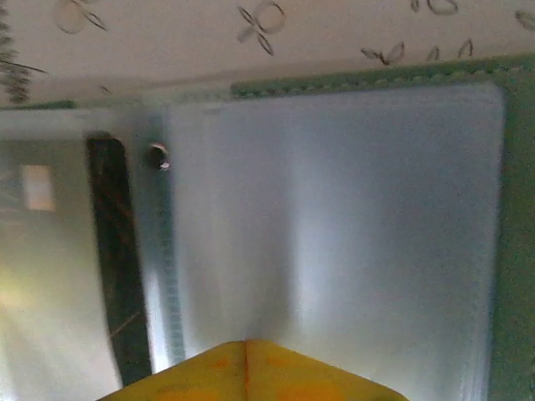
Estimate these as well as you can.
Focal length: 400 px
How far forward, along the gripper's axis, is the fern-printed table cover seen at 5,33 from the tips of the jaws? around 4.9 cm
vertical gripper-frame offset to the fern-printed table cover seen at 5,33? up 6.9 cm
sideways offset the fern-printed table cover seen at 5,33 vs gripper left 6.5 cm
